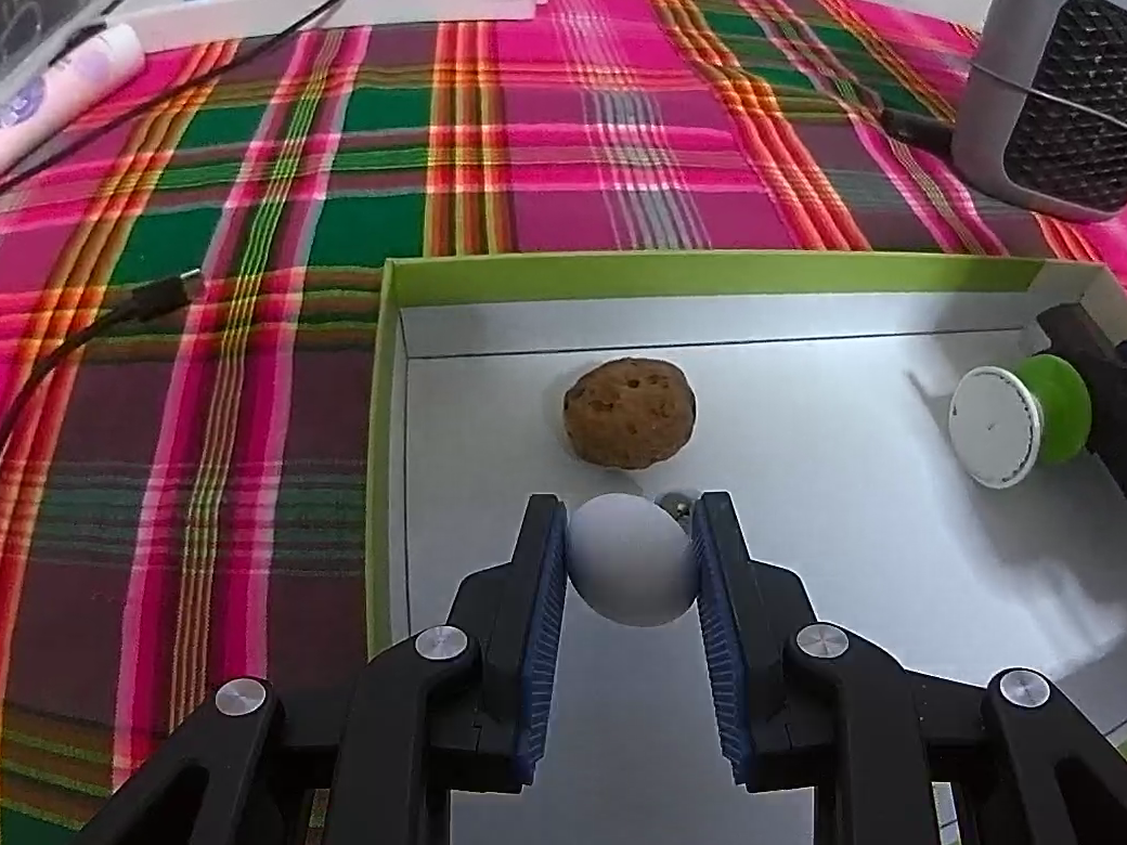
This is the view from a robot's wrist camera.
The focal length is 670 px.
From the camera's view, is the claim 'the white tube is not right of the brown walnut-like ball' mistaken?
no
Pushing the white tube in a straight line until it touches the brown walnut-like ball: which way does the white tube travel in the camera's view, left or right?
right
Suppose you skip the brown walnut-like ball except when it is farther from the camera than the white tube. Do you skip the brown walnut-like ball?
yes
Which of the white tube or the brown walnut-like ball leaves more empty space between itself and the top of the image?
the brown walnut-like ball
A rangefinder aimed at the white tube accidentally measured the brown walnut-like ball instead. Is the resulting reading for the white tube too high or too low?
too low
